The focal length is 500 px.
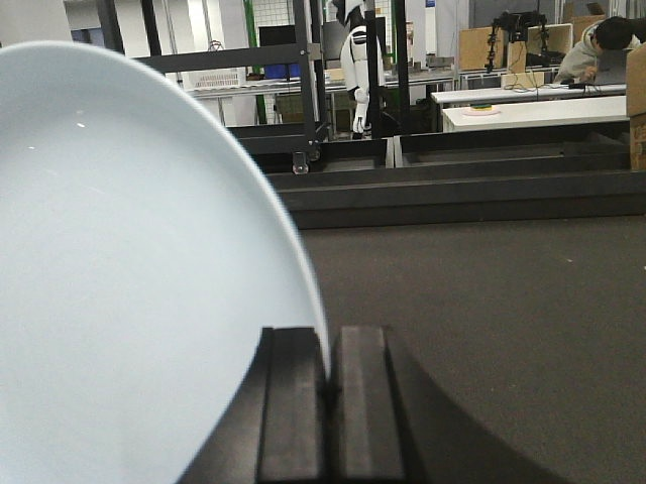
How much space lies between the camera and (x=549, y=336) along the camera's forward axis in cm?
58.6

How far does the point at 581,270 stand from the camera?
727 mm

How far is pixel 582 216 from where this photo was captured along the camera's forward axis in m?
0.921

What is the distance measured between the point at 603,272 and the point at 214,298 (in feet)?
2.332

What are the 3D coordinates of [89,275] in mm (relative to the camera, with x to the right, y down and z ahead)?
(-75, 16, 162)

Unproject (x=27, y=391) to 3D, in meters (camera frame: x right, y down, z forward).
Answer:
(-0.098, 0.056, 0.168)

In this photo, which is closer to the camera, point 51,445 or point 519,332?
point 51,445

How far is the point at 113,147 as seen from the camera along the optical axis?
15.9 centimetres

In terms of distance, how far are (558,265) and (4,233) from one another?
73.8 cm

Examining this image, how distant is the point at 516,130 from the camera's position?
6.061 ft

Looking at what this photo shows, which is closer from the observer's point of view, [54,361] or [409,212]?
[54,361]

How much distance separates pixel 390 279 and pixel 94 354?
62.2cm

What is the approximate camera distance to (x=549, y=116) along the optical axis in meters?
2.081

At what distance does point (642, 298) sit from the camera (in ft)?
2.101

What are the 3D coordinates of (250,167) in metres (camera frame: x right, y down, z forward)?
(-0.019, -0.015, 0.132)

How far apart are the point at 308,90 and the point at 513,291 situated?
1.140 m

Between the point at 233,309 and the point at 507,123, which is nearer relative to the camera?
the point at 233,309

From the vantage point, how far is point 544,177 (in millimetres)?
904

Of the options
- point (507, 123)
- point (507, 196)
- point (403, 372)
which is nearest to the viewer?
point (403, 372)

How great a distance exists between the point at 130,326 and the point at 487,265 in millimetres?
692

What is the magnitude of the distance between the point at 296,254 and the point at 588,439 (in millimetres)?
425

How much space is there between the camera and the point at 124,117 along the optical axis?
0.154 m

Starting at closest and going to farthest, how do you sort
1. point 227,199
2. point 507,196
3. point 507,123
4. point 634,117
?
point 227,199
point 507,196
point 634,117
point 507,123
